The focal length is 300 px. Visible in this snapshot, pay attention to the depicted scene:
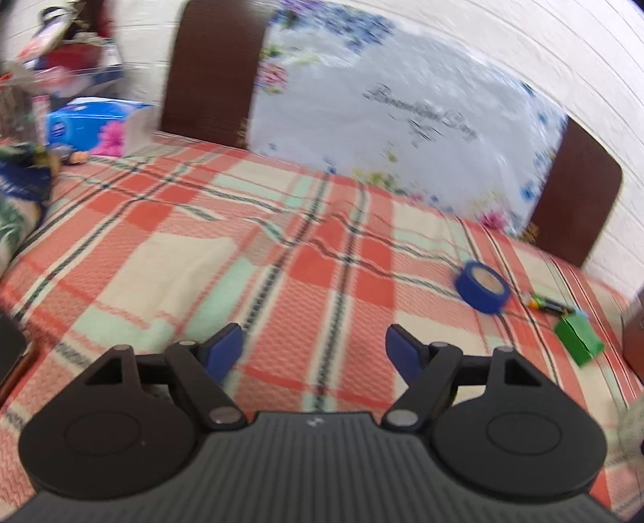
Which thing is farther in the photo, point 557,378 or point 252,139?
point 252,139

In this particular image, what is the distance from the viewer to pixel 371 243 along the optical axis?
0.271m

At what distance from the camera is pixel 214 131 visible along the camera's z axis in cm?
42.4

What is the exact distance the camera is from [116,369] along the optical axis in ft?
0.252

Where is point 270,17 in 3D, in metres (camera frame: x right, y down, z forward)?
(-0.060, -0.341, 0.319)

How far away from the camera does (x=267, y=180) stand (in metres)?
0.329

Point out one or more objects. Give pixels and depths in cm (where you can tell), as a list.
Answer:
- floral plastic package (382, 121): 38.1 cm
- blue tape roll (483, 287): 23.3 cm
- green box (578, 340)
- blue tissue pack (96, 124): 25.9 cm
- dark headboard (213, 76): 37.6 cm

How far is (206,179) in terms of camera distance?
11.57 inches

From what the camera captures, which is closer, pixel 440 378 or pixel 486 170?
pixel 440 378

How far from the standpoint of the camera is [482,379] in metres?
0.080

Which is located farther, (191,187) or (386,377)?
(191,187)

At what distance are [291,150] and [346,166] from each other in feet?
0.278

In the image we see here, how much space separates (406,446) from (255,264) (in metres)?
0.167

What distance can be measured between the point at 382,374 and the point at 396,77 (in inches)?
14.63

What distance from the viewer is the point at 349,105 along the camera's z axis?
37.6 cm

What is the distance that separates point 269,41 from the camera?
0.338 metres

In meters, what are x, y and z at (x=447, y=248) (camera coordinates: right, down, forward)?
(0.146, -0.012, 0.305)

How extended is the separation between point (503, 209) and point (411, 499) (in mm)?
496
